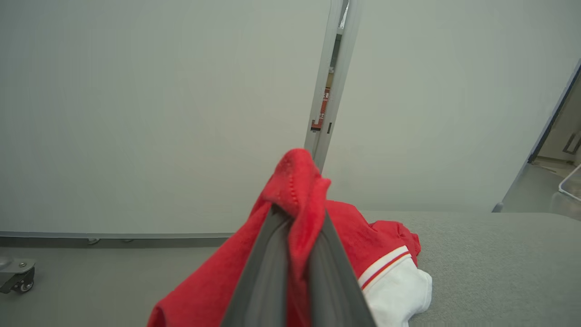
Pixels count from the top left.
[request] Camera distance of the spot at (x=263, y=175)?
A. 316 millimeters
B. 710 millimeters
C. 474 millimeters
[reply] B.
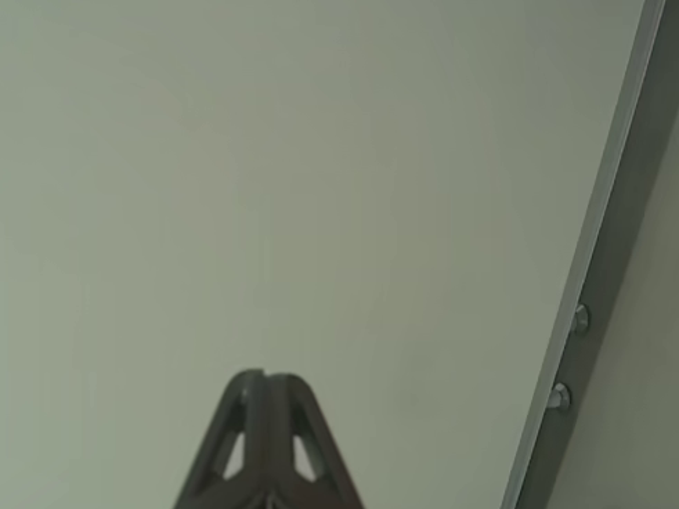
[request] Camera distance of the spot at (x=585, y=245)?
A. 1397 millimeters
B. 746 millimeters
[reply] B.
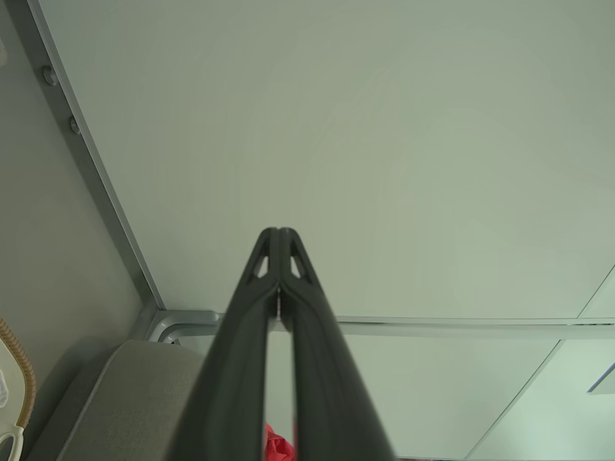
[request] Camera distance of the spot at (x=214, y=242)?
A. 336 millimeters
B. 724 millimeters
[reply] B.
